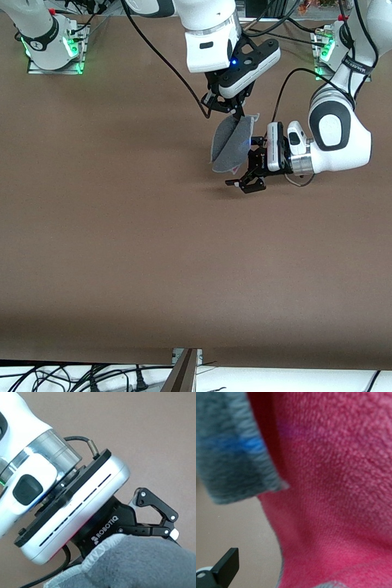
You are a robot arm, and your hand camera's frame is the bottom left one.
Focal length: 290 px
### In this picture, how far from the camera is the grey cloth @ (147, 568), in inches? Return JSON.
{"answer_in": 6.6}

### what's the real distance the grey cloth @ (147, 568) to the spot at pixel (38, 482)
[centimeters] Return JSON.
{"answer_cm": 16.6}

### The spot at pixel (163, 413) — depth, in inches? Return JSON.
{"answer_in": 24.1}

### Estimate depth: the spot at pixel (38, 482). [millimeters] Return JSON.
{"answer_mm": 298}

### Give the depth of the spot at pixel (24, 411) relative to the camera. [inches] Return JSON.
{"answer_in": 11.9}

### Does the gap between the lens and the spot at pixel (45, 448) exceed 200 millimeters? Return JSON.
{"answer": true}

